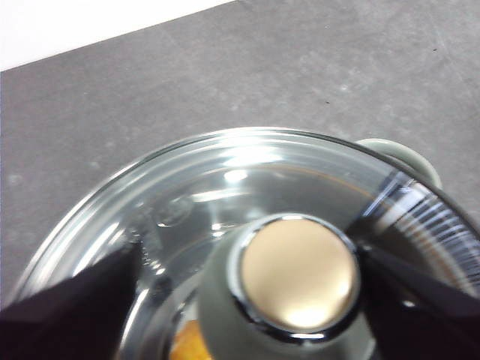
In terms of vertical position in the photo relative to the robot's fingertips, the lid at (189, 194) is further up.
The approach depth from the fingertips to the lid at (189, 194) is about 82 mm.
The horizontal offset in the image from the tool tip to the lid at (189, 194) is 35 mm to the left.
